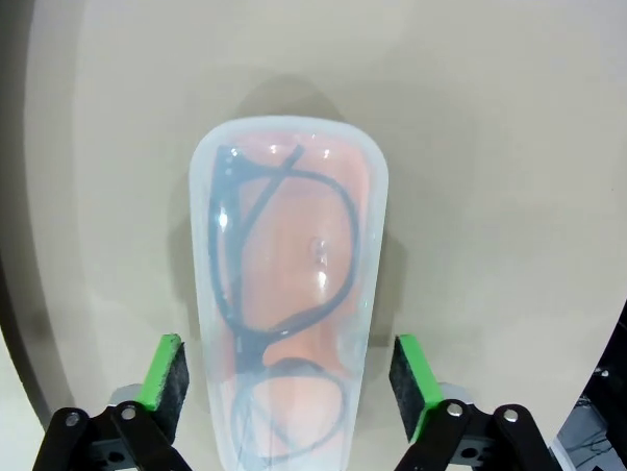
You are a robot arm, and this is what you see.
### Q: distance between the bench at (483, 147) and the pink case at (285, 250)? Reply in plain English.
I'd say 8.3 cm.

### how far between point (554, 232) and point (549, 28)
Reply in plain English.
They're about 8.6 cm apart.

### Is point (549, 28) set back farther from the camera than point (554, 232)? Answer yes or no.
no

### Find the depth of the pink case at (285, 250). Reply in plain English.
About 13.2 cm from the camera.

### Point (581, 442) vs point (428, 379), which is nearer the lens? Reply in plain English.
Looks like point (428, 379).

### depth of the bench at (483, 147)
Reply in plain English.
12.8 cm from the camera.

